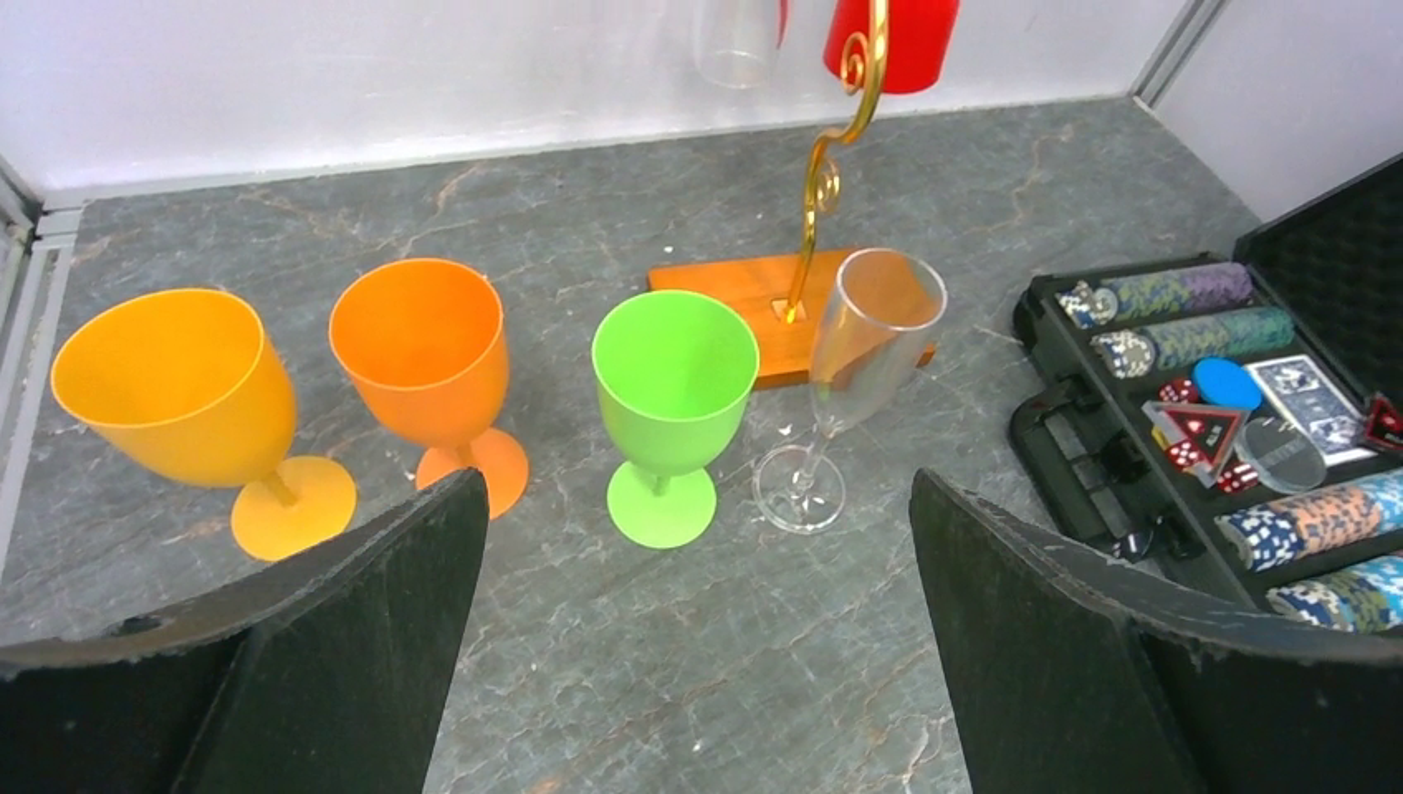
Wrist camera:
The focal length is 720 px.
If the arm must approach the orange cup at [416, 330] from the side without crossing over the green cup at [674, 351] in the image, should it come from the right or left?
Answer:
left
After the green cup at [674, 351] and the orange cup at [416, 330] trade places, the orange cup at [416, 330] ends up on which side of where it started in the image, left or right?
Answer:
right
